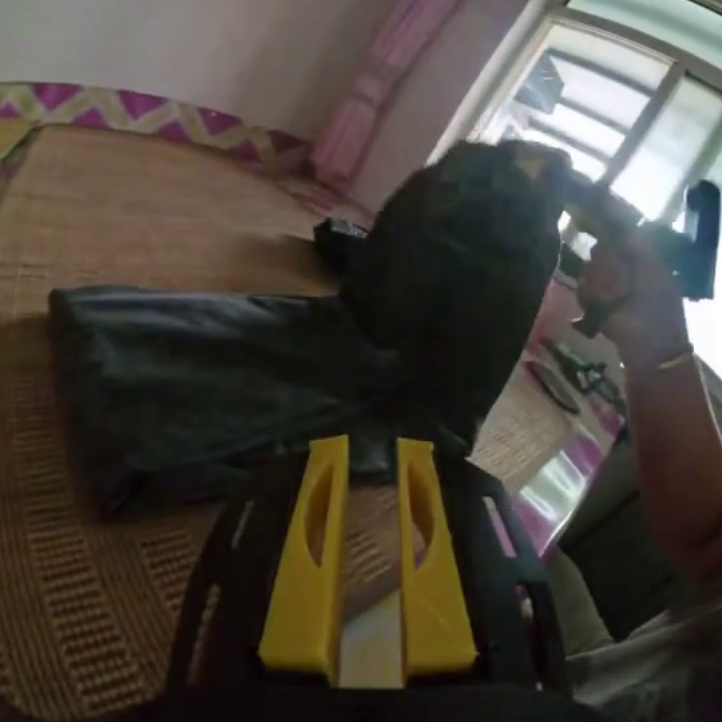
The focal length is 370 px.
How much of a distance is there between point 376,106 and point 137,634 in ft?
7.65

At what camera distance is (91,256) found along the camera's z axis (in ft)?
1.48

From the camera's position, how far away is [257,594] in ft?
0.21

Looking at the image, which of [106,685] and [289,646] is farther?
[106,685]

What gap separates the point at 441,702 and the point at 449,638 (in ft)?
0.05

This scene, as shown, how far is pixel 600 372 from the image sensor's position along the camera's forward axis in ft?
3.86

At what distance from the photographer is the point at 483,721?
3.6 cm

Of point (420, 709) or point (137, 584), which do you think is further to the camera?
point (137, 584)

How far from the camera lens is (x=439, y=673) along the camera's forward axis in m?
0.05

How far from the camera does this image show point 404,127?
1.86 m

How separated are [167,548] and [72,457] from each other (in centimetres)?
9.7

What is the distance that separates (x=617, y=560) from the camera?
42.32 inches

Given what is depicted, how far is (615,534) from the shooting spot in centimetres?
110.8

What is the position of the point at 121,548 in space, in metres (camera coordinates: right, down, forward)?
(-0.143, 0.102, 0.178)

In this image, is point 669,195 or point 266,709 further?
point 669,195

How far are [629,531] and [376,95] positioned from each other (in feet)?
7.79

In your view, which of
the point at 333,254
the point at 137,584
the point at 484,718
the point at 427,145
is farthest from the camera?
the point at 427,145

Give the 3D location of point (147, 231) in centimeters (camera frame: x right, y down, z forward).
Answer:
(-36.5, -23.5, 59.1)

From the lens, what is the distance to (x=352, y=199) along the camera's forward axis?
2.09m

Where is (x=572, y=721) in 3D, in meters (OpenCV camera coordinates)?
(0.032, 0.053, 0.034)

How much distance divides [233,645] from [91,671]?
0.513 ft

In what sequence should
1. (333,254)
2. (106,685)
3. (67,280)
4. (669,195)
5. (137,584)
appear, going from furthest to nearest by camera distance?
(669,195), (333,254), (67,280), (137,584), (106,685)

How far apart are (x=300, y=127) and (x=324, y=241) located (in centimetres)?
170.1
